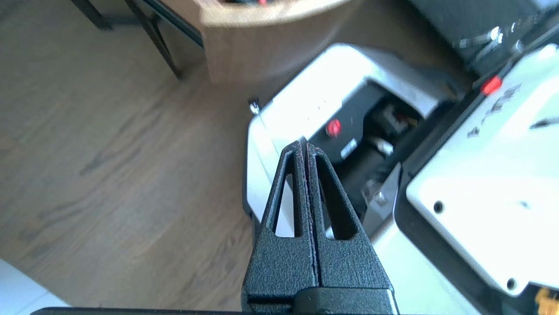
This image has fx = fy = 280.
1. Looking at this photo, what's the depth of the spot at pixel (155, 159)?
about 78.8 centimetres
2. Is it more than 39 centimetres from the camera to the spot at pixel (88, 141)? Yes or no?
yes
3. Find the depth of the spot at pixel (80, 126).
about 76.3 centimetres
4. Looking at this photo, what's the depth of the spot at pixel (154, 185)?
about 78.9 centimetres
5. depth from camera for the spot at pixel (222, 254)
about 82.1 centimetres
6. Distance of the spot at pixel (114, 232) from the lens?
about 78.0 centimetres
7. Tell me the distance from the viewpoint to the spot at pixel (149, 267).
about 79.5 centimetres
